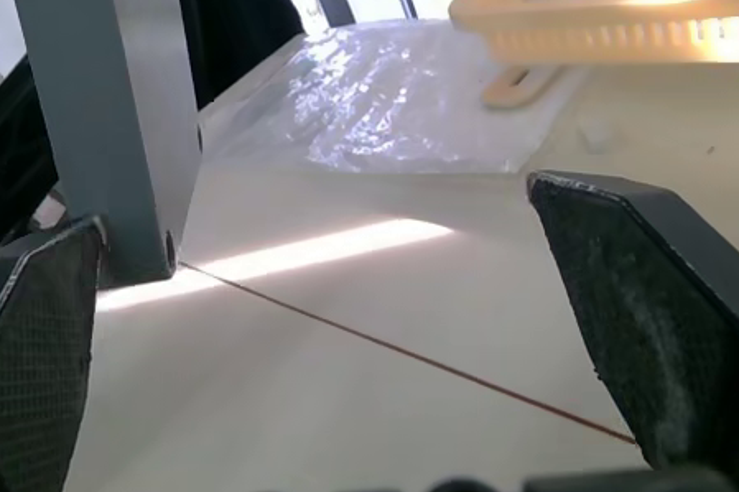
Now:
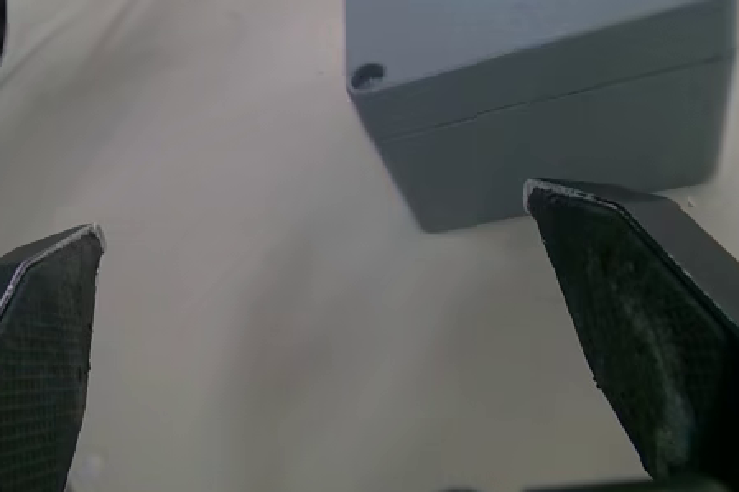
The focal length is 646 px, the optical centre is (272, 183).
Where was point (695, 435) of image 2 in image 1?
on the gripper
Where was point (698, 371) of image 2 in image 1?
on the gripper
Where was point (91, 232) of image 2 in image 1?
on the gripper
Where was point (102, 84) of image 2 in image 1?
out of view
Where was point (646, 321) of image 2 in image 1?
on the gripper
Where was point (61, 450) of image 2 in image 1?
on the gripper
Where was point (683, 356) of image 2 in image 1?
on the gripper
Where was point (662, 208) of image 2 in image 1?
on the gripper
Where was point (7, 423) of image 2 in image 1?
on the gripper
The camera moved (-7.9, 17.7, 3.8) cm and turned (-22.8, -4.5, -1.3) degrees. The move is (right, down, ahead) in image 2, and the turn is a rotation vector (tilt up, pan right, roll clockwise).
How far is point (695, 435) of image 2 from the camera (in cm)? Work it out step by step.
Match in image 1: it moves with the camera, so can't triangulate
Estimated depth ~ 6.5 cm
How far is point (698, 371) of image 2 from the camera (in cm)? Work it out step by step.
Match in image 1: it moves with the camera, so can't triangulate
Estimated depth ~ 6.4 cm
